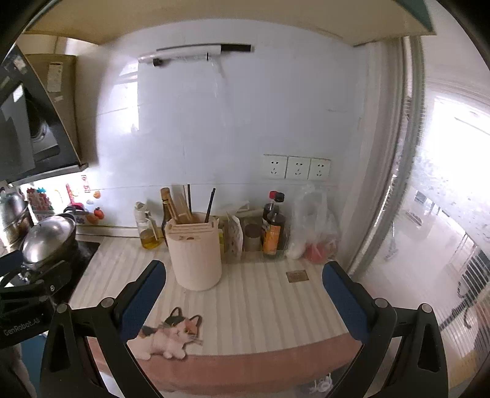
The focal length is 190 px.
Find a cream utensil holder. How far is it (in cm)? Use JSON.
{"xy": [193, 243], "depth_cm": 44.1}
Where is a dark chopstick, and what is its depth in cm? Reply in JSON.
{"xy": [206, 220], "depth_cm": 51.6}
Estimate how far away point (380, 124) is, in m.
0.442
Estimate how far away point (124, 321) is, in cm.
5.9
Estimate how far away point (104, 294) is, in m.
0.444
